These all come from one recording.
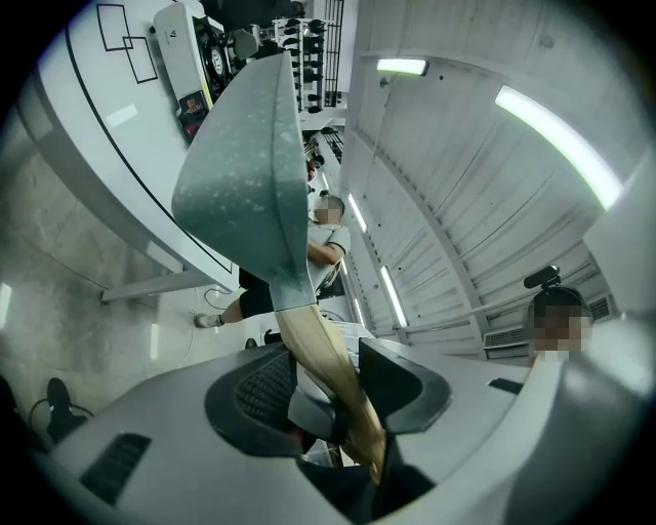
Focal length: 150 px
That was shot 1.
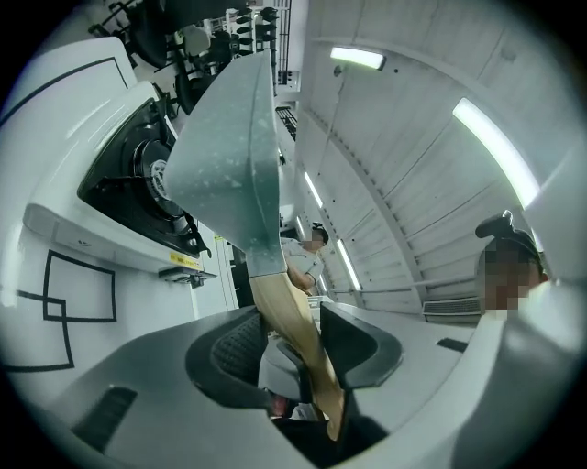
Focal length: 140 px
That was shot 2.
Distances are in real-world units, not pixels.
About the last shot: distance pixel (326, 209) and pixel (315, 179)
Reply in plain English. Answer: The distance of pixel (326, 209) from pixel (315, 179) is about 102 centimetres.
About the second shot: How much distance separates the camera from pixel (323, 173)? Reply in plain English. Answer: In camera coordinates, pixel (323, 173) has a depth of 371 centimetres.
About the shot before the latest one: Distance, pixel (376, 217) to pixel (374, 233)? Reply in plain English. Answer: The actual distance between pixel (376, 217) and pixel (374, 233) is close to 44 centimetres.
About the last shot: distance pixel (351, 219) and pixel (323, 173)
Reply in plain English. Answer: Between pixel (351, 219) and pixel (323, 173), the distance is 159 centimetres.
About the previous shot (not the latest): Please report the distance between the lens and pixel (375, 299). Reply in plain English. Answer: From the lens, pixel (375, 299) is about 407 centimetres away.
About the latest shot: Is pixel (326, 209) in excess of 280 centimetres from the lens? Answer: yes
